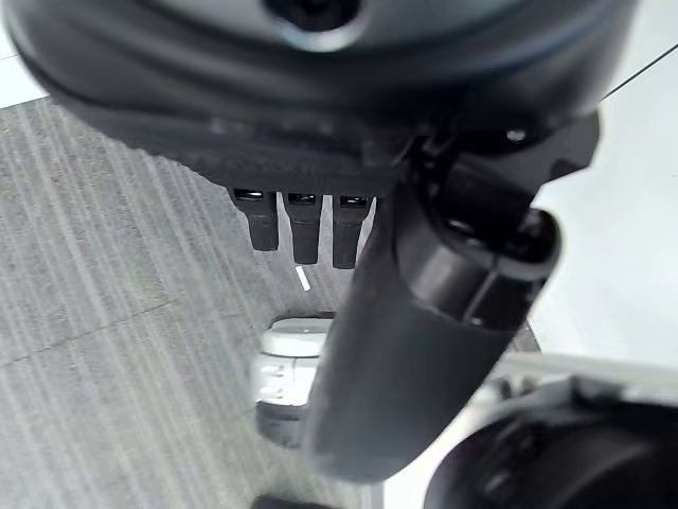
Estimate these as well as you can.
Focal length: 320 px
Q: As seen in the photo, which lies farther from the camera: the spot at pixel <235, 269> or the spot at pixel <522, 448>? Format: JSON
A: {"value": "spot at pixel <235, 269>"}
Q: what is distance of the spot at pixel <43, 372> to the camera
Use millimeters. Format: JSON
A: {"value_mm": 472}
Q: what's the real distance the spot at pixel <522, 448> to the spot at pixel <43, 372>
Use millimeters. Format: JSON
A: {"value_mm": 649}
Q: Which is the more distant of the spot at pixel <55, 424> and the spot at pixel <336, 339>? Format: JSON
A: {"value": "spot at pixel <55, 424>"}
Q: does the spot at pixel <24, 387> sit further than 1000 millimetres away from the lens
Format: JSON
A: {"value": false}
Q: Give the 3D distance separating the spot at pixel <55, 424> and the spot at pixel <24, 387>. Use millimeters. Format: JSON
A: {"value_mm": 71}
